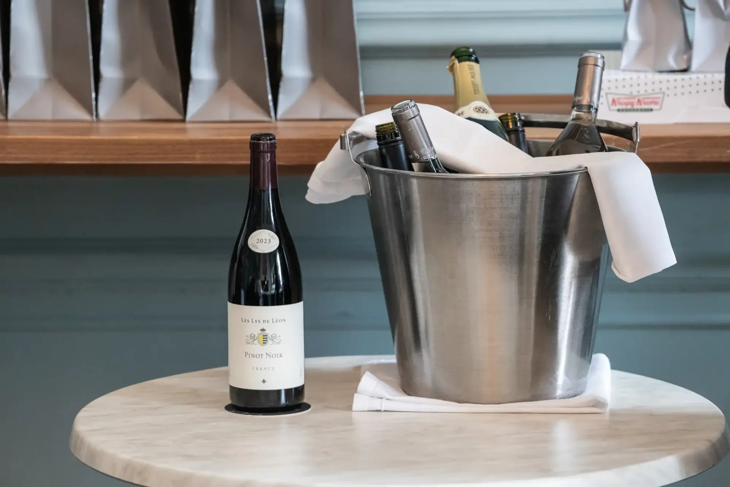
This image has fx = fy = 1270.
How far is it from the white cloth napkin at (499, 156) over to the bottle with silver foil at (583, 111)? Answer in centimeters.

12.0

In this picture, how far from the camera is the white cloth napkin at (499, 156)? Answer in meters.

1.274

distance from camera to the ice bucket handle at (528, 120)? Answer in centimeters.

143.0

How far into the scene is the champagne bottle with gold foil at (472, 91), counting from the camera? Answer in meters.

1.487

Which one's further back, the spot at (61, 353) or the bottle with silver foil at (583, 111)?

spot at (61, 353)

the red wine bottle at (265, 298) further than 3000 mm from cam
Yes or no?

No

